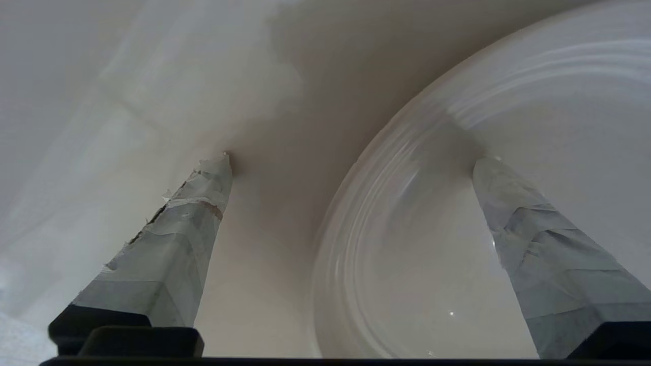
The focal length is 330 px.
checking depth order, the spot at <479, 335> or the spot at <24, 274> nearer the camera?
the spot at <24, 274>

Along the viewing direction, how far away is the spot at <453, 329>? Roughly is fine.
approx. 166 mm

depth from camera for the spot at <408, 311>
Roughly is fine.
approx. 159 mm

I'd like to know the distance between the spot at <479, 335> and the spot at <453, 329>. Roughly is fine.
approx. 13 mm

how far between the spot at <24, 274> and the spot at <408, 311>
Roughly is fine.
approx. 173 mm

